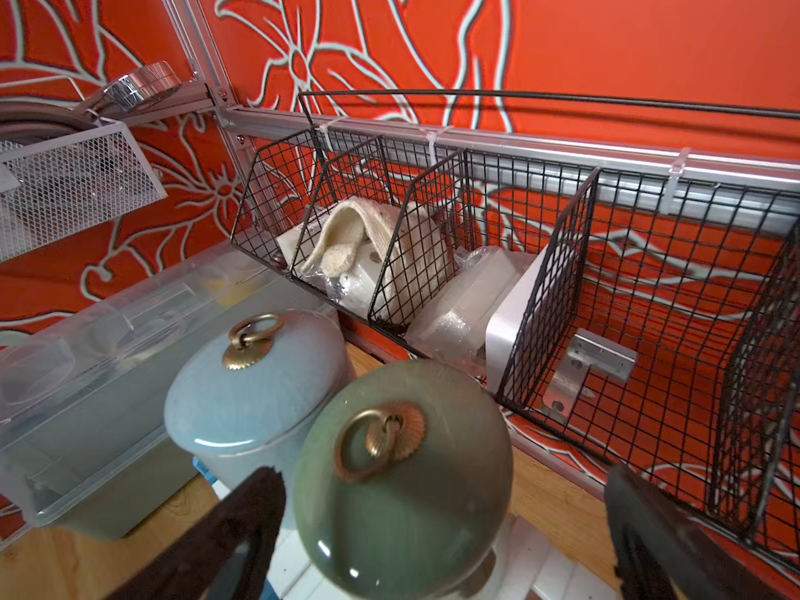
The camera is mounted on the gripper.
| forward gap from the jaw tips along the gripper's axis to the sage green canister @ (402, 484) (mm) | 7 |
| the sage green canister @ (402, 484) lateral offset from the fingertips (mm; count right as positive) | -13 |
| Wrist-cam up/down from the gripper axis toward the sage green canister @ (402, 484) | down |
